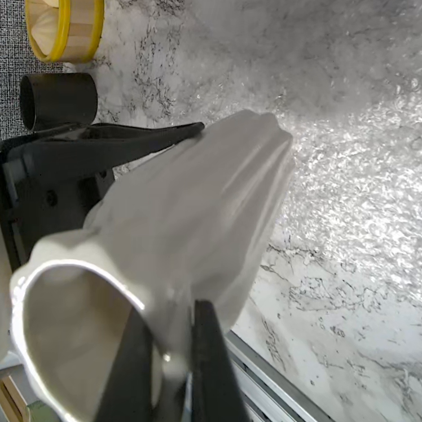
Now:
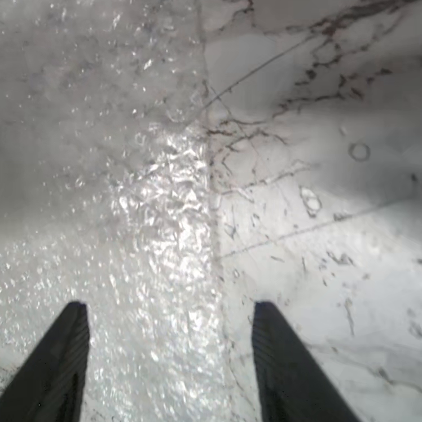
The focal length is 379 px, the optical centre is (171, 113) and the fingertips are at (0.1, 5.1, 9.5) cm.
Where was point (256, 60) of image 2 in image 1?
out of view
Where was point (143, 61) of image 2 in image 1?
out of view
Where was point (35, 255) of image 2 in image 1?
[335, 143]
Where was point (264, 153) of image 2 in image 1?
out of view
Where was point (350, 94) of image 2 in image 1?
out of view
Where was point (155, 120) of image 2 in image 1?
out of view
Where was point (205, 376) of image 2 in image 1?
out of view
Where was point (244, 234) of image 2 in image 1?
out of view
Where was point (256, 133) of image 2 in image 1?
out of view
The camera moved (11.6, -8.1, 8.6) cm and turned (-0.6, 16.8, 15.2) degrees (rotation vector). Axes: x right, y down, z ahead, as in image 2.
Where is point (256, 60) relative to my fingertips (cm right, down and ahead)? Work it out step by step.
In image 1: out of view, so can't triangulate
Estimated depth ≈ 12.2 cm
Right of the camera = (x − centre x) × depth / focal length = (256 − 171) × 12.2 / 379 = 2.7 cm
Down from the camera = (y − centre y) × depth / focal length = (60 − 113) × 12.2 / 379 = -1.7 cm
From the fingertips = (right, down, depth) − fingertips = (2.7, -1.7, 12.2) − (0.1, 5.1, 9.5) = (2.6, -6.8, 2.7) cm
Between the fingers? no
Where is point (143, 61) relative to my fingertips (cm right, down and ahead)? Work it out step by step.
In image 1: out of view, so can't triangulate
Estimated depth ≈ 14.7 cm
Right of the camera = (x − centre x) × depth / focal length = (143 − 171) × 14.7 / 379 = -1.1 cm
Down from the camera = (y − centre y) × depth / focal length = (61 − 113) × 14.7 / 379 = -2.0 cm
From the fingertips = (right, down, depth) − fingertips = (-1.1, -2.0, 14.7) − (0.1, 5.1, 9.5) = (-1.2, -7.1, 5.2) cm
Between the fingers? no
